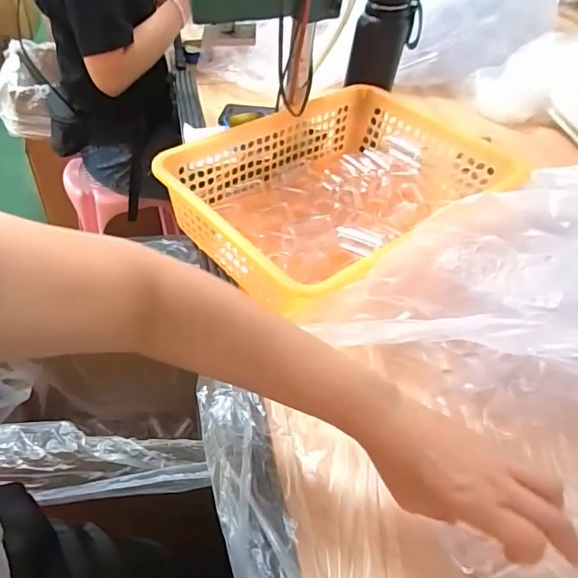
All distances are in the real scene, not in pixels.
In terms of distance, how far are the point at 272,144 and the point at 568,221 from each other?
393 millimetres

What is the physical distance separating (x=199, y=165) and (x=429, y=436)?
473 mm

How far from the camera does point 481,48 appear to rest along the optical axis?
3.997 feet

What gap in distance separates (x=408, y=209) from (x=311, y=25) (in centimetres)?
28.4

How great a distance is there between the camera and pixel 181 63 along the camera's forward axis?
116.3cm

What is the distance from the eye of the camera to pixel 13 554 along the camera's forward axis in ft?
1.058

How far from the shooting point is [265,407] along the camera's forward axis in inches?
17.76

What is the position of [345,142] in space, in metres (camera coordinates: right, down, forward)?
(0.080, -0.237, 0.845)

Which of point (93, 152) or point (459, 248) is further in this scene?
point (93, 152)

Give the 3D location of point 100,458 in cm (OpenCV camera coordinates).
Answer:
(-23.0, 20.7, 51.3)

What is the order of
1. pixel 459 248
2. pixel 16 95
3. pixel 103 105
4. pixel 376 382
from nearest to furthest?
1. pixel 376 382
2. pixel 459 248
3. pixel 103 105
4. pixel 16 95

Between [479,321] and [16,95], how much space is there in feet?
4.989

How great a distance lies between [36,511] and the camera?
397 millimetres

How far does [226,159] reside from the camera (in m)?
0.678

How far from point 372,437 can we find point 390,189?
50.1 cm

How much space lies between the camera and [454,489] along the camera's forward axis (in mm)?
322

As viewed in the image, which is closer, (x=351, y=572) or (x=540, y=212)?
(x=351, y=572)

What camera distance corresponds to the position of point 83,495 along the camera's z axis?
502 millimetres

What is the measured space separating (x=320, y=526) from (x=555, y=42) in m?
1.098

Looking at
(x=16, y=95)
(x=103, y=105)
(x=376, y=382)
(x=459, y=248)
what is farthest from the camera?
(x=16, y=95)

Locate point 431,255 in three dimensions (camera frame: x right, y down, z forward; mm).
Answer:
(131, -28, 501)

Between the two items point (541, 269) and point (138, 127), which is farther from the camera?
point (138, 127)

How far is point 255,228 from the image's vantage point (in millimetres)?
652
